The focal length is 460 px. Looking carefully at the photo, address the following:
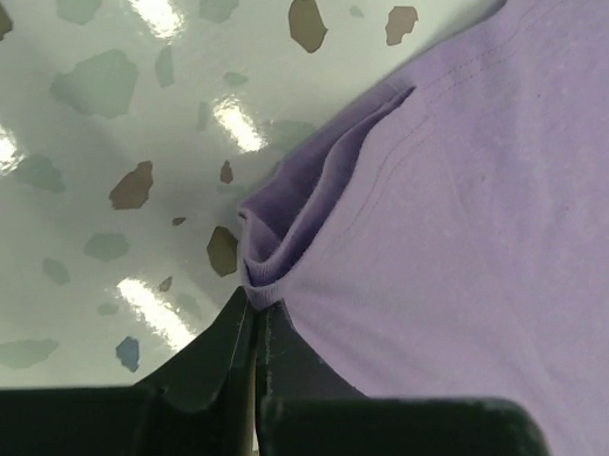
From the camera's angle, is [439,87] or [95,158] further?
[439,87]

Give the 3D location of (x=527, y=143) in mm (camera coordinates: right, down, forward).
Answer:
(102, -39, 212)

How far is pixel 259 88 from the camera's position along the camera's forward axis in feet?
0.551

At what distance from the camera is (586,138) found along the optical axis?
0.744 ft

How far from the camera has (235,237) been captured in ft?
0.597

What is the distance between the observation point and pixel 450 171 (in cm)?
20.4

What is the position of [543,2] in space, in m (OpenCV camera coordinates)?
(0.102, -0.096, 0.197)

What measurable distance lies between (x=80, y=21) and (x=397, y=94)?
0.118 m

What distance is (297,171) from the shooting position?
180 mm

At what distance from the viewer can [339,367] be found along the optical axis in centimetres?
20.7

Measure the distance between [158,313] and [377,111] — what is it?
0.388 ft

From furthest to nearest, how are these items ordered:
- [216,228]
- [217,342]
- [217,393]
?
[216,228], [217,342], [217,393]

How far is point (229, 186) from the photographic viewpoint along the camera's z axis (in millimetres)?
175

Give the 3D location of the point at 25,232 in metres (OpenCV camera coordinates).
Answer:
(-0.097, 0.002, 0.154)

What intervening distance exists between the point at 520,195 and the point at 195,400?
199 millimetres

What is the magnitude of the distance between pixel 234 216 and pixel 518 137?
0.437 feet

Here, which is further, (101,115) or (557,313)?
(557,313)

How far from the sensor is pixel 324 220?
184 millimetres

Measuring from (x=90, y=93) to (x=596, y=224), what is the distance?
25.0 cm

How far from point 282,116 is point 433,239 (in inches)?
3.52

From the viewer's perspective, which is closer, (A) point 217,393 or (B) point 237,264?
(A) point 217,393

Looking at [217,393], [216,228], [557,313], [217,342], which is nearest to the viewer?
[217,393]

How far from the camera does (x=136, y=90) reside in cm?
15.4
